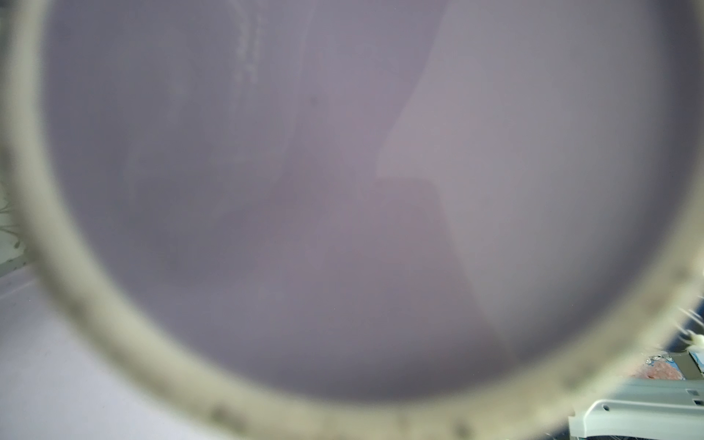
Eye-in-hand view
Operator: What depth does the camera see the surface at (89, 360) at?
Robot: 0.175 metres
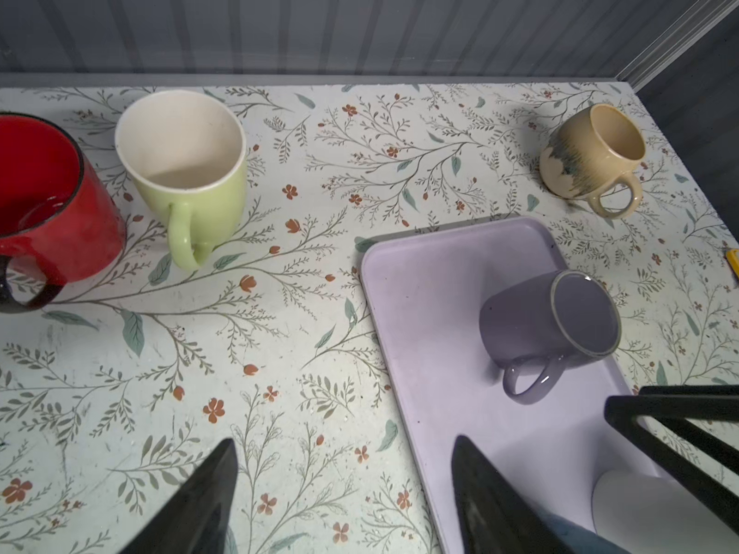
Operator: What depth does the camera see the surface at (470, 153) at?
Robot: 0.445 metres
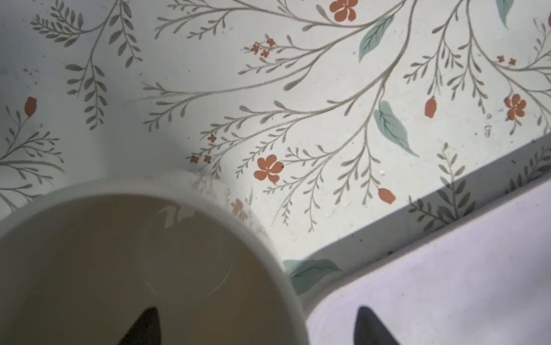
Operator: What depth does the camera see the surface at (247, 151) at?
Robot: 0.174 metres
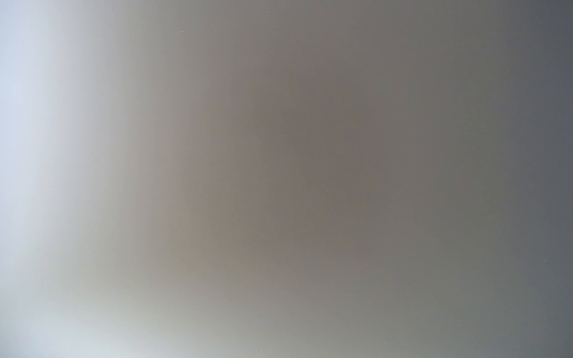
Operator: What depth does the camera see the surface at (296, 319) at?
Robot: 0.044 metres
